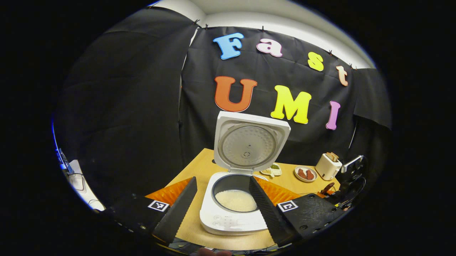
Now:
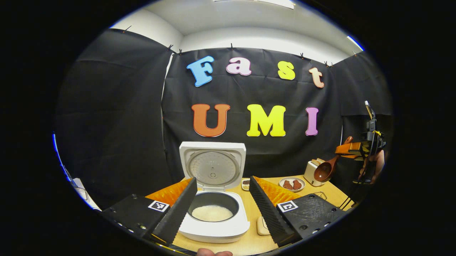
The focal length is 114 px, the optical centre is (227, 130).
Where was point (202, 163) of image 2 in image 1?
[240, 138]
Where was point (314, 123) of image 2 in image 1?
[335, 117]
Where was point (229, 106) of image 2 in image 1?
[257, 83]
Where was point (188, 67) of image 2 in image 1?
[214, 40]
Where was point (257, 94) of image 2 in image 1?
[285, 76]
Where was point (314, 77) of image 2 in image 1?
[339, 74]
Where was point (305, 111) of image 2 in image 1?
[328, 103]
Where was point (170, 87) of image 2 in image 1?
[193, 57]
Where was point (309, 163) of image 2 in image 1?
[323, 155]
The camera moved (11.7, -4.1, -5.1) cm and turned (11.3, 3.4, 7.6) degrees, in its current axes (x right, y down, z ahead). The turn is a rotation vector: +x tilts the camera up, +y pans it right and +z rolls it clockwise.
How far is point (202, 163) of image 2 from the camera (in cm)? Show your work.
In image 1: (240, 138)
Lens distortion: too large to triangulate
Depth by eye: about 39.4 cm
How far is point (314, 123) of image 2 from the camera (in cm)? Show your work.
In image 1: (335, 117)
Lens distortion: too large to triangulate
Depth by eye: about 78.9 cm
